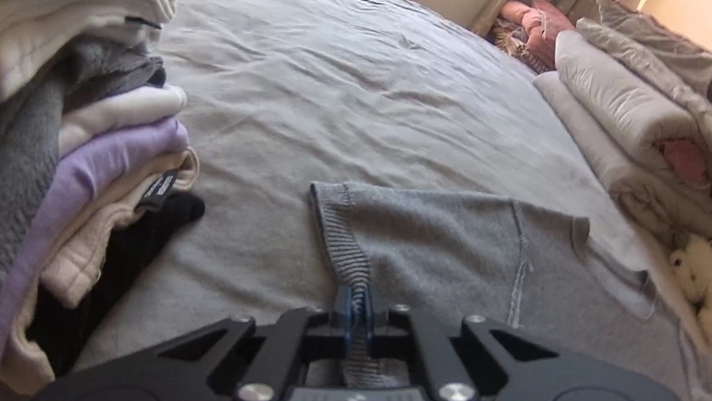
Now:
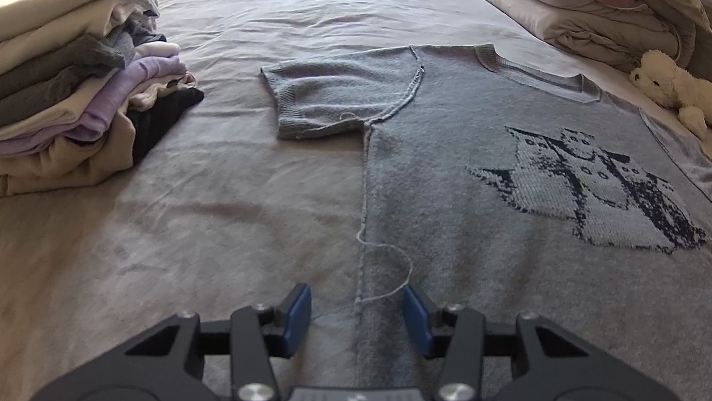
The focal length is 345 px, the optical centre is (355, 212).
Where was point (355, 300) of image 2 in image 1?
out of view
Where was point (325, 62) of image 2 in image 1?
[414, 208]
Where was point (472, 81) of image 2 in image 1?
[568, 286]
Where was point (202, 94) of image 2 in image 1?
[202, 206]
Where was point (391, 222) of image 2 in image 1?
out of view
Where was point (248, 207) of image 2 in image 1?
out of view
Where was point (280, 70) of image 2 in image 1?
[345, 205]
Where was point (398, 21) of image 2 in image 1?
[483, 125]
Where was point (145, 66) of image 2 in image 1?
[89, 180]
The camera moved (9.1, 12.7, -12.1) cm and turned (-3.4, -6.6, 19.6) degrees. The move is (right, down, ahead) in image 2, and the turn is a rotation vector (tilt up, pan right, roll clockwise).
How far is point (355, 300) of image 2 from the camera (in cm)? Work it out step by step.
Match in image 1: out of view, so can't triangulate
Depth by eye ≈ 16.3 cm
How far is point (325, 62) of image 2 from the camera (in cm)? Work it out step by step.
Match in image 1: (414, 208)
Lens distortion: too large to triangulate
Depth by eye ≈ 34.2 cm
